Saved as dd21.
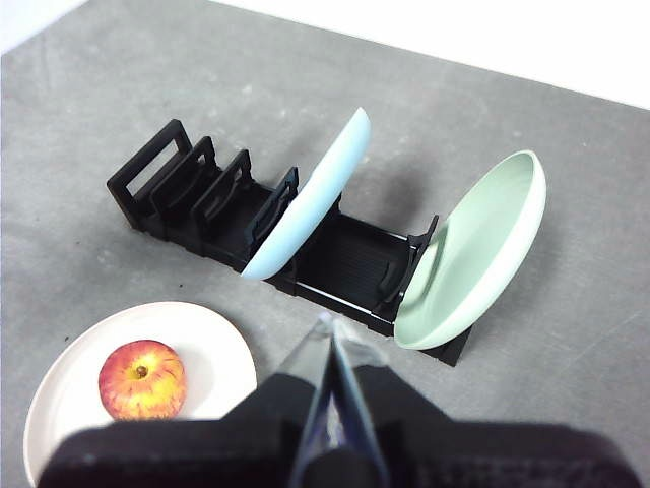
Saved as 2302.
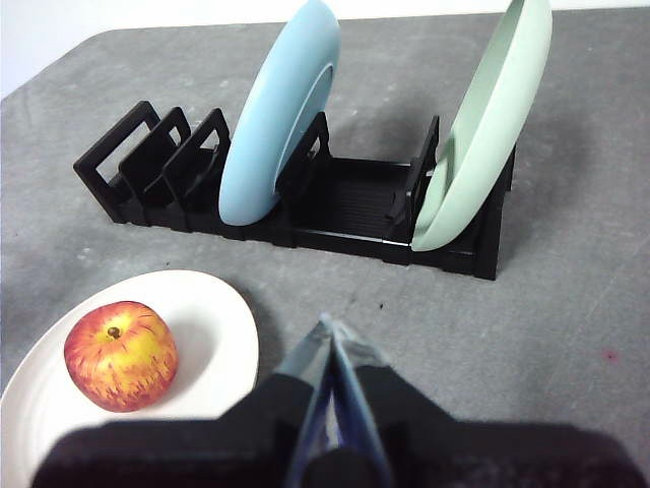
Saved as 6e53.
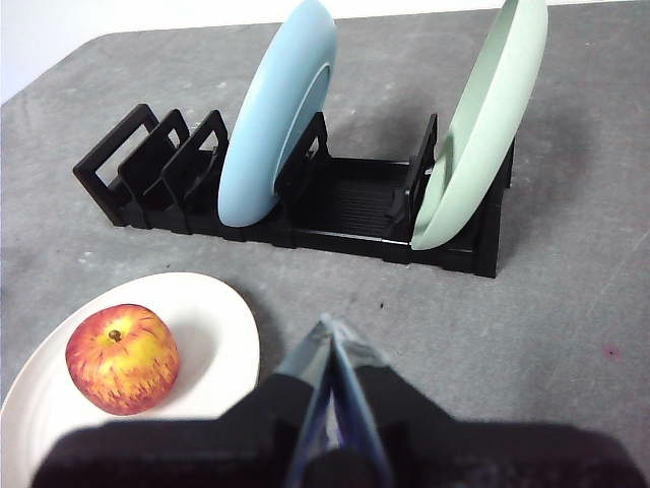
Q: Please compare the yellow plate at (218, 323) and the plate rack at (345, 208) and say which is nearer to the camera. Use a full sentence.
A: From the camera's viewpoint, the closer of the yellow plate at (218, 323) and the plate rack at (345, 208) is the yellow plate.
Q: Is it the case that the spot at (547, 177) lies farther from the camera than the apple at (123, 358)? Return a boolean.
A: True
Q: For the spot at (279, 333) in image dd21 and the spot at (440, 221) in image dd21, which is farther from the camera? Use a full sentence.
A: Ranking the spot at (279, 333) in image dd21 and the spot at (440, 221) in image dd21 by depth, the farther comes out as the spot at (440, 221) in image dd21.
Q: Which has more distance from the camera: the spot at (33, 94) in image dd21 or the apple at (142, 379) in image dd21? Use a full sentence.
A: When the apple at (142, 379) in image dd21 and the spot at (33, 94) in image dd21 are compared by camera distance, the farther is the spot at (33, 94) in image dd21.
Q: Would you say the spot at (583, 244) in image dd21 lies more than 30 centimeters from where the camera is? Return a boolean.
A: True
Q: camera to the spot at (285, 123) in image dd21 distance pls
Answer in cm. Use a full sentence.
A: The spot at (285, 123) in image dd21 sits 65.9 centimeters from the camera.
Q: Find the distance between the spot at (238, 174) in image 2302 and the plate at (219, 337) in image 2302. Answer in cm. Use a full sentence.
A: Between the spot at (238, 174) in image 2302 and the plate at (219, 337) in image 2302, the distance is 13.4 centimeters.
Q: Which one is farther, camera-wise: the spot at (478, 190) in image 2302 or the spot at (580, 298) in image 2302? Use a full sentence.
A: As for the spot at (478, 190) in image 2302 and the spot at (580, 298) in image 2302, the farther away is the spot at (580, 298) in image 2302.
